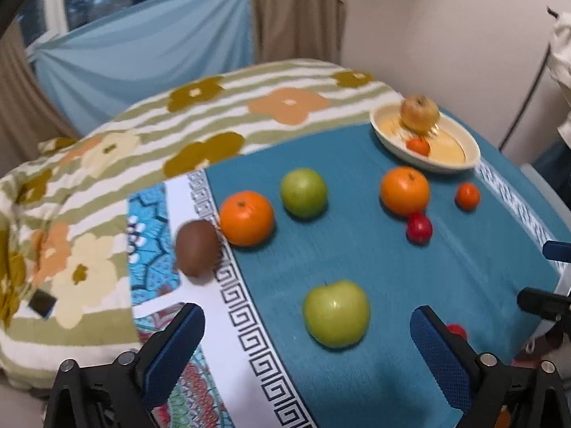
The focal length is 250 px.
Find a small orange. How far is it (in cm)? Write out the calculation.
Location: (246, 215)
Endpoints: (219, 218), (274, 218)
Size in the image = 274 − 219 = 55 px
True size ≈ 5.5 cm
Distance = focal length × true size ÷ size in the image = 250 × 5.5 ÷ 55 = 25.0 cm
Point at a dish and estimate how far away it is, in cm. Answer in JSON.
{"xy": [452, 140], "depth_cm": 38.4}
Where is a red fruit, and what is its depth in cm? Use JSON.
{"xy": [418, 226], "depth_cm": 24.7}
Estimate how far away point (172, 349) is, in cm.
7.2
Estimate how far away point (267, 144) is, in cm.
66.4
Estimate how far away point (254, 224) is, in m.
0.233
